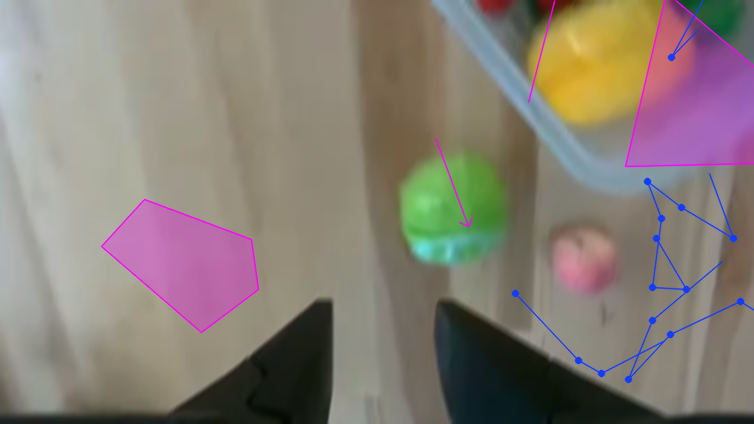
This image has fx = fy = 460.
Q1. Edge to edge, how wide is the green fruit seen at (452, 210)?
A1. Roughly 49 mm

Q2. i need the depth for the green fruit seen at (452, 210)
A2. Roughly 204 mm

